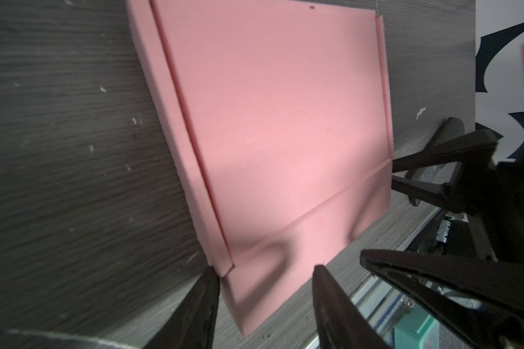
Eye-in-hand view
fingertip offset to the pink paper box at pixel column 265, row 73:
Right 0.2 cm, then up 8.3 cm, then forward 3.7 cm
